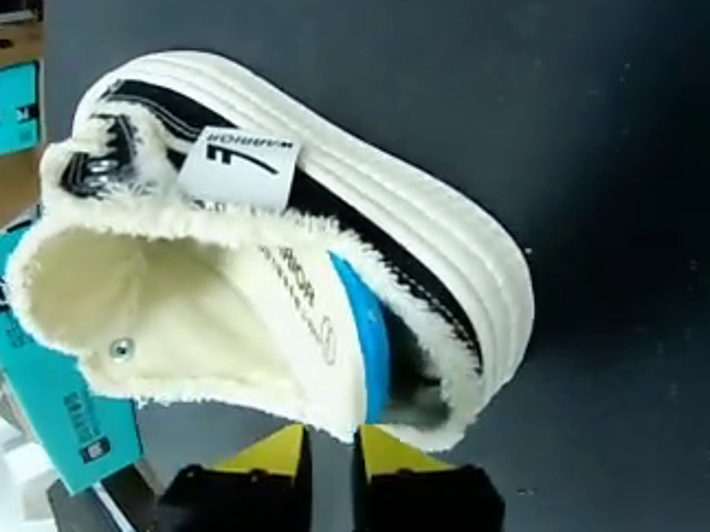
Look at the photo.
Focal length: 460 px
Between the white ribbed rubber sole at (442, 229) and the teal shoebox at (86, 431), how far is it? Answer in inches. 23
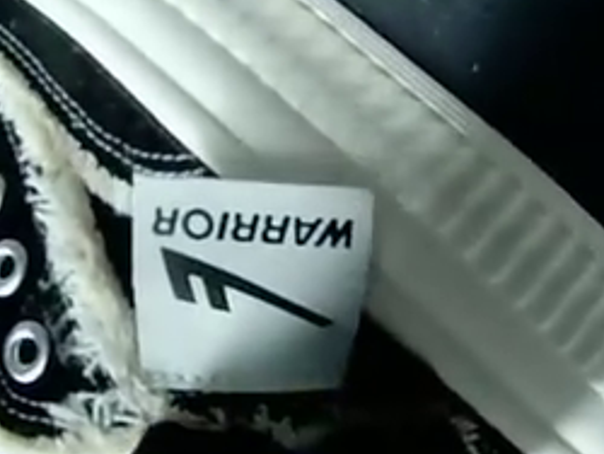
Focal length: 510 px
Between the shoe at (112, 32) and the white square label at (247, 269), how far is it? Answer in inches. 2
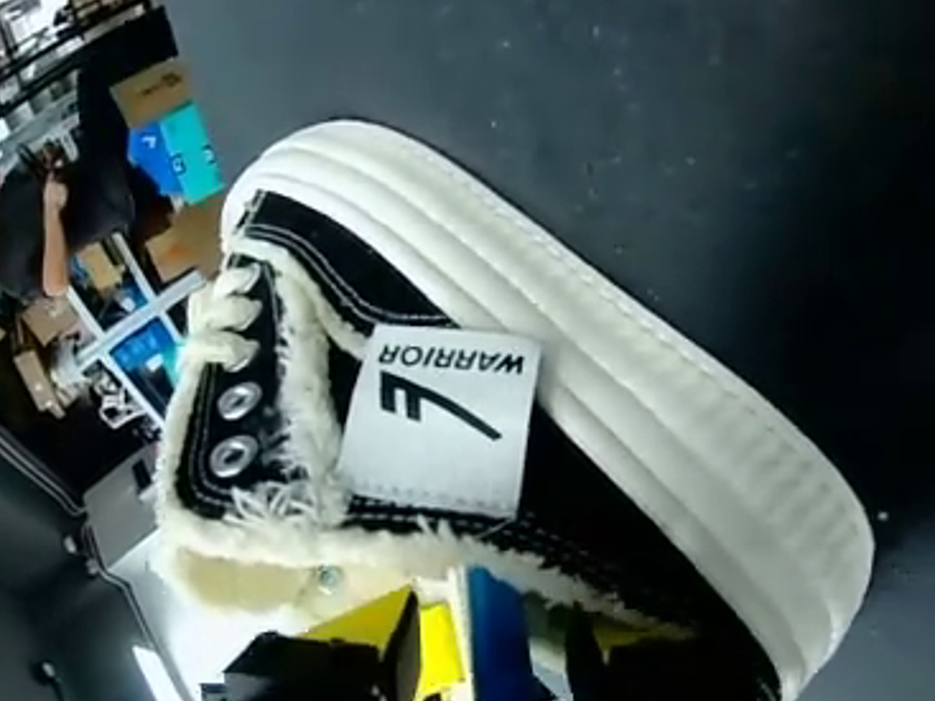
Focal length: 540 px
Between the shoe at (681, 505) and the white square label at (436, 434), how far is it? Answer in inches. 2
